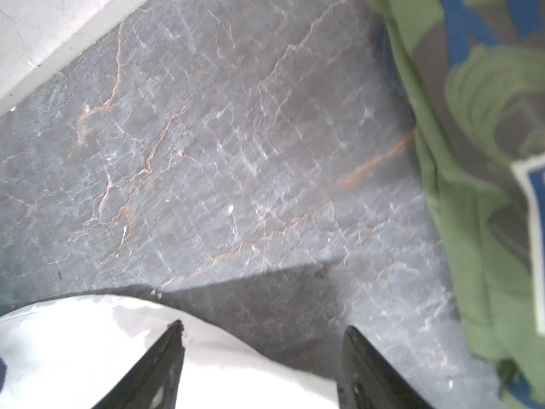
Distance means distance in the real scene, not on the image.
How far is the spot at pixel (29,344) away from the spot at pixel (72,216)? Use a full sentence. Between the spot at pixel (29,344) and the spot at pixel (72,216), the distance is 180 mm.
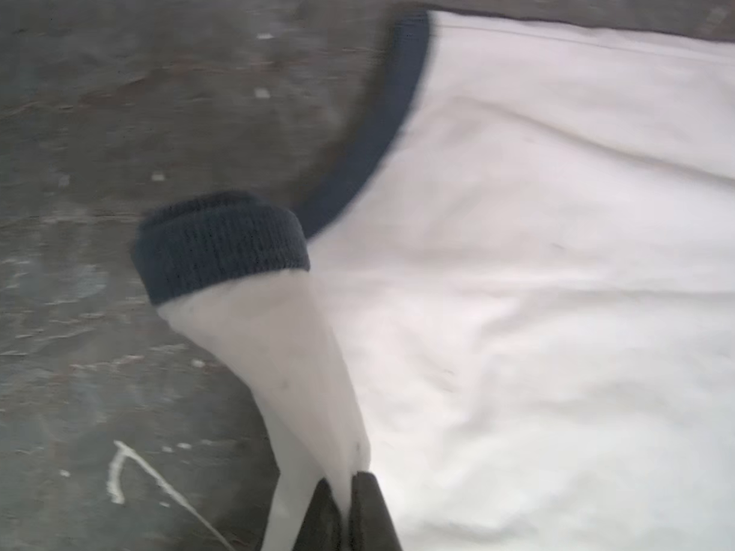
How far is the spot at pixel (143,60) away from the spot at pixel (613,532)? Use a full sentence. Between the spot at pixel (143,60) and the spot at pixel (613,532), the distance is 291 mm.
